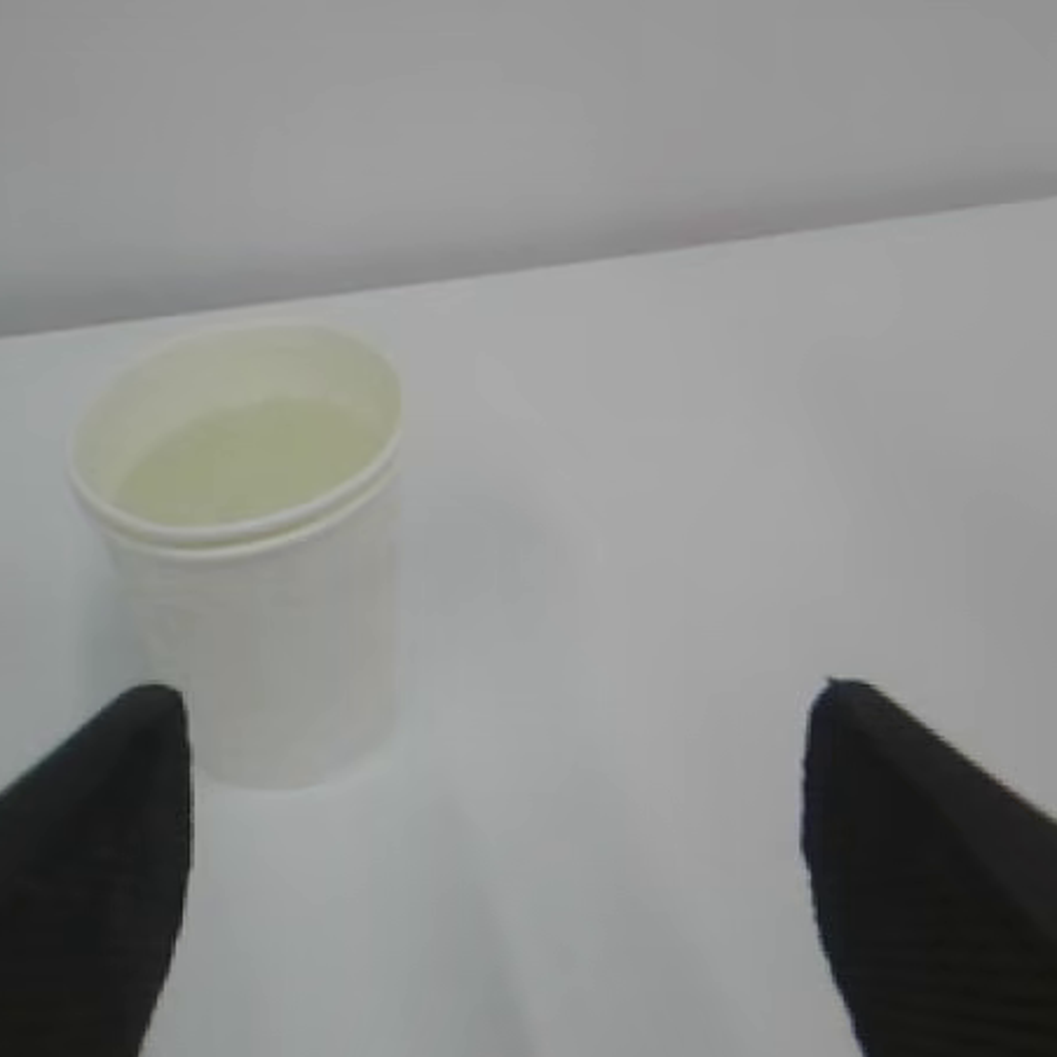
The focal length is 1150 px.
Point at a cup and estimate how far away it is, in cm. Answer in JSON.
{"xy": [233, 462], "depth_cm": 25.1}
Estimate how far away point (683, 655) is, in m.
0.295
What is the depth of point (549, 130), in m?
0.457
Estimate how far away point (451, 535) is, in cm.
33.5
